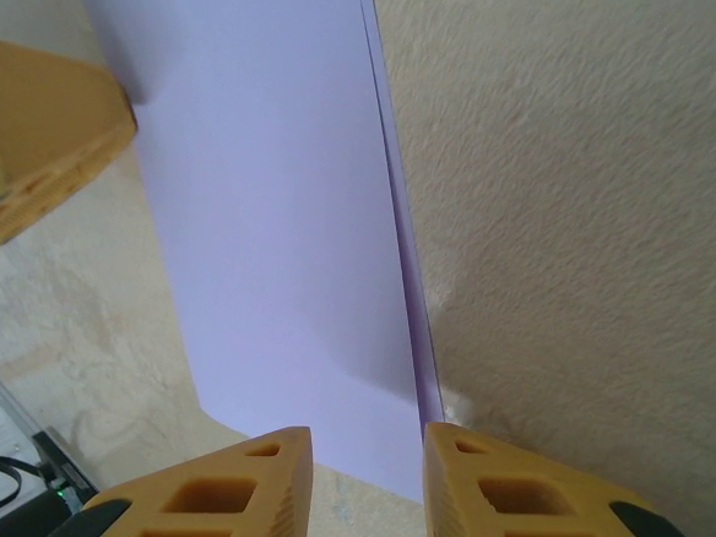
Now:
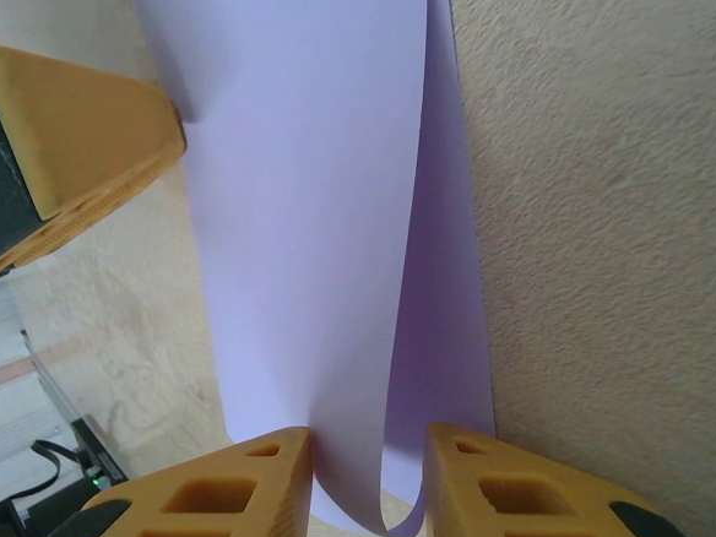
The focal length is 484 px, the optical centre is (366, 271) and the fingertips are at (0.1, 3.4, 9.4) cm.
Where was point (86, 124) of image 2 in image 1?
[34, 101]
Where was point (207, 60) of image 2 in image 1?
[153, 41]
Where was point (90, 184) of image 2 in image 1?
[39, 162]
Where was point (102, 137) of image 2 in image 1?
[51, 115]
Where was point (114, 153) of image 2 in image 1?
[64, 132]
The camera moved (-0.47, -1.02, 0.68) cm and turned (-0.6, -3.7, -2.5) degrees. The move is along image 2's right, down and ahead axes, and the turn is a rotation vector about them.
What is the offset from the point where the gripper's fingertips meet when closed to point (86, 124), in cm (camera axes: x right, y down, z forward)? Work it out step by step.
Same point in image 1: (34, 101)
Lens distortion: small
Corrected for the turn = (34, 101) rotated by (0.6, 3.7, 2.5) degrees = (84, 89)
Parallax in y = 89 - 124 = -35 px
Pixels from centre = 89 - 271 = -182 px
Depth = (focal length × move down - pixels from centre × move ahead) / parallax = (484 × (-1.02) - (-182) × 0.68) / (-35) = (-493.68 - (-123.76)) / (-35) = -369.92 / (-35) = 10.6 cm
Right of the camera = (x - centre x) × depth / focal length = (86 - 366) × 10.6 / 484 = -6.1 cm
Down from the camera = (y - centre y) × depth / focal length = (124 - 271) × 10.6 / 484 = -3.2 cm
From the fingertips = (right, down, depth) - fingertips = (-6.1, -3.2, 10.6) - (0.1, 3.4, 9.4) = (-6.2, -6.6, 1.2) cm
Is that point where the fingertips would close? no
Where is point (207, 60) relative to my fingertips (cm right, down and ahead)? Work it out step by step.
Same point in image 1: (153, 41)
Lens distortion: small
Corrected for the turn = (153, 41) rotated by (0.6, 3.7, 2.5) degrees = (198, 32)
Parallax in y = 32 - 60 = -28 px
Pixels from centre = 32 - 271 = -239 px
Depth = (focal length × move down - pixels from centre × move ahead) / parallax = (484 × (-1.02) - (-239) × 0.68) / (-28) = (-493.68 - (-162.52)) / (-28) = -331.16 / (-28) = 11.8 cm
Right of the camera = (x - centre x) × depth / focal length = (207 - 366) × 11.8 / 484 = -3.9 cm
Down from the camera = (y - centre y) × depth / focal length = (60 - 271) × 11.8 / 484 = -5.1 cm
From the fingertips = (right, down, depth) - fingertips = (-3.9, -5.1, 11.8) - (0.1, 3.4, 9.4) = (-4.0, -8.5, 2.4) cm
Is that point where the fingertips would close? no
